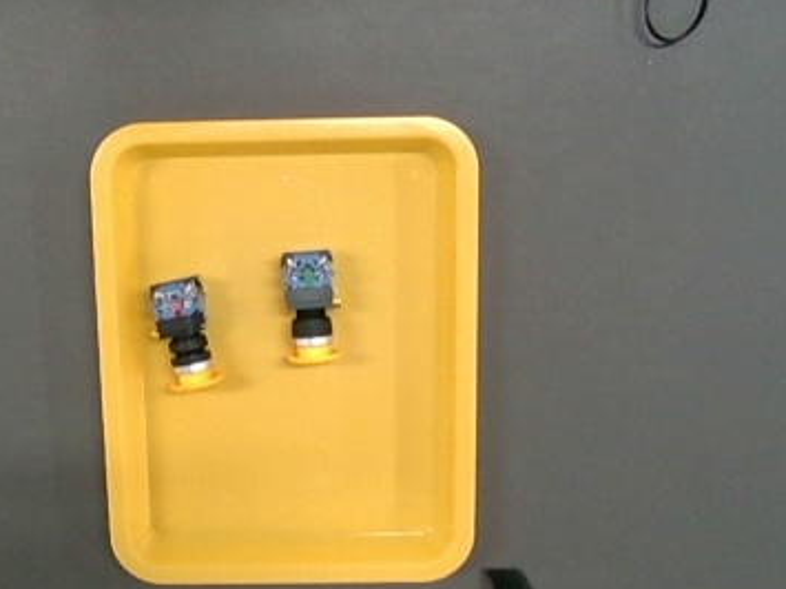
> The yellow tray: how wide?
26.3 centimetres
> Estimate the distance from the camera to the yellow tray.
64.4 centimetres
